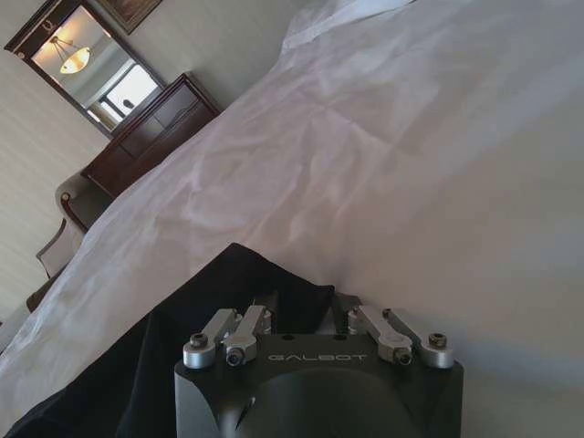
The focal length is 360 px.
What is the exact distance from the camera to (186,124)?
2.82 meters

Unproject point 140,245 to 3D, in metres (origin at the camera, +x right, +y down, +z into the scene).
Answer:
(-0.240, 0.037, 0.580)

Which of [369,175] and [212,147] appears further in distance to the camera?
[212,147]

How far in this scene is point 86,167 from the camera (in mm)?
2832

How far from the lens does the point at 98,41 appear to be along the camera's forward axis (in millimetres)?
2868

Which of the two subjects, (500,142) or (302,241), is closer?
(500,142)

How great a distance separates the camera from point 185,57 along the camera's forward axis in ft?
9.99

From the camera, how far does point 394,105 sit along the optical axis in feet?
1.09

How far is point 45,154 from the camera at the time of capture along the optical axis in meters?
3.18

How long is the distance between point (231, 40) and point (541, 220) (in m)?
3.35

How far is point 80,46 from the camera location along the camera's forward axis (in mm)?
2862

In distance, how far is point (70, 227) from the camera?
3005 millimetres

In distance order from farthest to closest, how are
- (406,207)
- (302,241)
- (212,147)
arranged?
1. (212,147)
2. (302,241)
3. (406,207)

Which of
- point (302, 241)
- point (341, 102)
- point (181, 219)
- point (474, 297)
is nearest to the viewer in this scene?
point (474, 297)

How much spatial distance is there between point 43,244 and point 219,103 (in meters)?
2.23

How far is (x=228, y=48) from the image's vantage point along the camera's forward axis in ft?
10.07

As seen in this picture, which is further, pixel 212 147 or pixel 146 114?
pixel 146 114

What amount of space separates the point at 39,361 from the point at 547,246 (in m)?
0.59

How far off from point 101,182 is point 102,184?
17 mm

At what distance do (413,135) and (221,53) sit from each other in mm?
3209

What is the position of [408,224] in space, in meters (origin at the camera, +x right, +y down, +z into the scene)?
(0.065, 0.001, 0.193)

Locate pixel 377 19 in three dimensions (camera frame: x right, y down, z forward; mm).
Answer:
(154, -350, 611)

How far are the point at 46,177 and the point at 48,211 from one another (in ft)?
1.11
